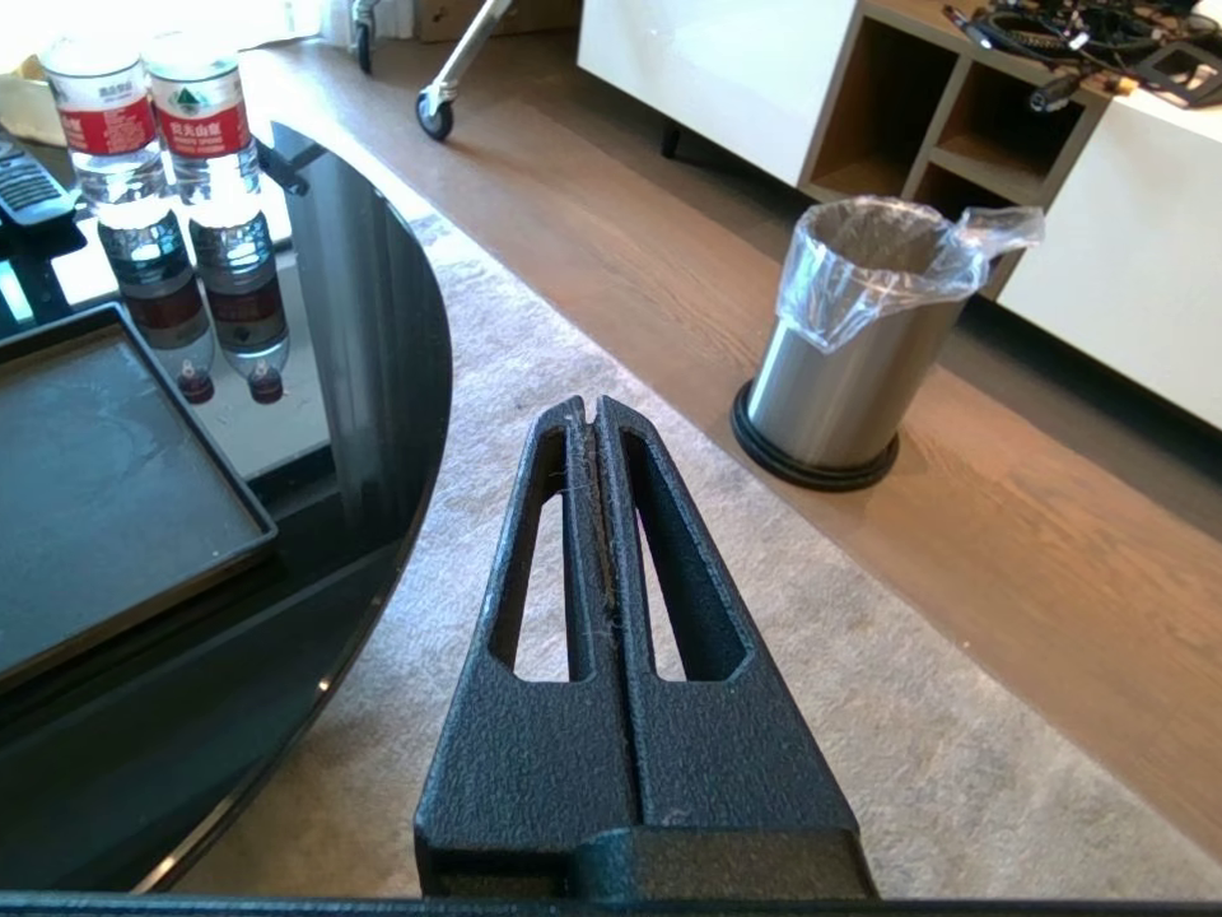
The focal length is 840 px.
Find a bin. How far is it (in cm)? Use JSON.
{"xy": [917, 282], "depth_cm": 86.6}
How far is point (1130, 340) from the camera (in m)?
1.094
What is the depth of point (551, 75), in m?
1.975
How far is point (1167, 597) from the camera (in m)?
1.012
